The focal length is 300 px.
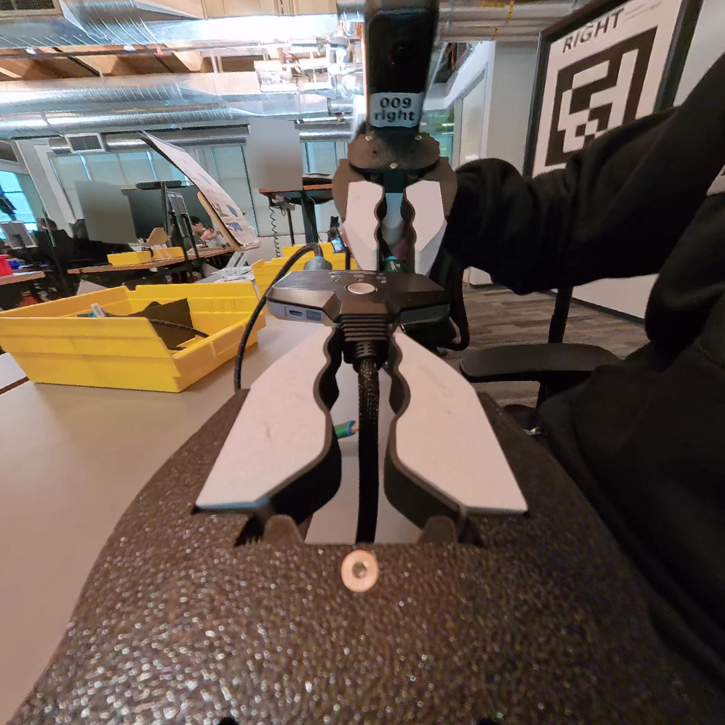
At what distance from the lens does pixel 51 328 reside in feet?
1.22

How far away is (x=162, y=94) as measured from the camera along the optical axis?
452.0 centimetres

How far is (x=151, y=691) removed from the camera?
3.8cm

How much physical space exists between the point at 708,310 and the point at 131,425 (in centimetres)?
51.8

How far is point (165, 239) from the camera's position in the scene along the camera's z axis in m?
3.31

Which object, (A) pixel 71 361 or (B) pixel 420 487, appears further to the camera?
(A) pixel 71 361

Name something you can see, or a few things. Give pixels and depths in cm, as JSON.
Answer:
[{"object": "switch", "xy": [357, 298], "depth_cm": 15.1}, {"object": "grey table", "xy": [78, 470], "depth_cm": 26.7}, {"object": "chair armrest", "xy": [537, 361], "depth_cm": 46.1}, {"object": "yellow bin", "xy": [118, 353], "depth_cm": 37.0}]

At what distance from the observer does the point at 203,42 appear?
323.6cm

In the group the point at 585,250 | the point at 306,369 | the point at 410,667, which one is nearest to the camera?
the point at 410,667

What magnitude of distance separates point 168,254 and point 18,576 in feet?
13.04

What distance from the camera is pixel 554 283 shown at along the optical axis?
401 mm

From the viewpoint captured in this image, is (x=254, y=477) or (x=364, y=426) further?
(x=364, y=426)

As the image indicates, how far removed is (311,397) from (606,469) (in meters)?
0.26

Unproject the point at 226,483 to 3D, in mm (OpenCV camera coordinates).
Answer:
(-30, 26, 66)

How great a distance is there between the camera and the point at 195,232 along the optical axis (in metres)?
3.78

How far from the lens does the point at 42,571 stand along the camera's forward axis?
0.19 metres

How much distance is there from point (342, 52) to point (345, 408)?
15.776ft

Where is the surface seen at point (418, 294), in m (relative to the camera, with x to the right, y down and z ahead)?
(0.029, -0.036, 0.160)
